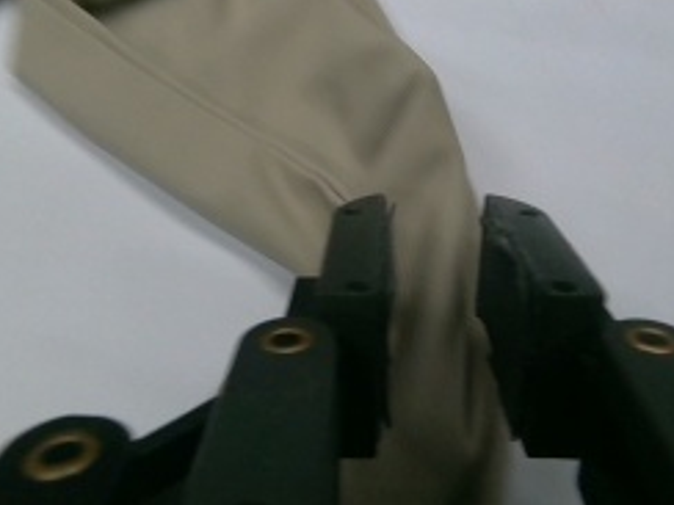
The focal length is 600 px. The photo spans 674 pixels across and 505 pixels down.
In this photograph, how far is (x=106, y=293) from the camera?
0.483 ft

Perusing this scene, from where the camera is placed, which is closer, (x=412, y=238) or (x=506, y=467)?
(x=506, y=467)

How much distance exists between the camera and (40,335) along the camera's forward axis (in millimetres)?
142

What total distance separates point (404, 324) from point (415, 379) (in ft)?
0.042

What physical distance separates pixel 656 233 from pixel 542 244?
0.069 m

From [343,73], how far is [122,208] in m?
0.070

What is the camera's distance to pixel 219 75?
0.178 meters

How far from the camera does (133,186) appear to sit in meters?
0.165

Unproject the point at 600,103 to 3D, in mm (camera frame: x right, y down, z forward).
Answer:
(74, -42, 162)

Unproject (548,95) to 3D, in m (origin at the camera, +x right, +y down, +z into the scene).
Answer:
(0.061, -0.045, 0.166)

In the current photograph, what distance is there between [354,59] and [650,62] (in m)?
0.088

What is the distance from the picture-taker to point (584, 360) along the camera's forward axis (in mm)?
73

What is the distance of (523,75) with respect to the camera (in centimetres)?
17.2

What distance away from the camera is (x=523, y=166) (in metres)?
0.152

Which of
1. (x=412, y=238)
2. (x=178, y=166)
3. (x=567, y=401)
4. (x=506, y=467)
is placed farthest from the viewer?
(x=178, y=166)

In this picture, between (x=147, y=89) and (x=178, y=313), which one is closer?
(x=178, y=313)

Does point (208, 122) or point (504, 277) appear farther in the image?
point (208, 122)

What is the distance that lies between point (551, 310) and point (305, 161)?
91mm

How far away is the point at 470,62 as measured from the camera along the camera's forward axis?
17.8cm

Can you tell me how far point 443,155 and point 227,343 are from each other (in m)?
0.067

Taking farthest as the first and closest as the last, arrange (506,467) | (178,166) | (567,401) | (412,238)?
(178,166) → (412,238) → (506,467) → (567,401)

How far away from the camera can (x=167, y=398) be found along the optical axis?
5.03 inches

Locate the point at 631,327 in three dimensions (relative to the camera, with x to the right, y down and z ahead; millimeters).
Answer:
(35, 9, 69)
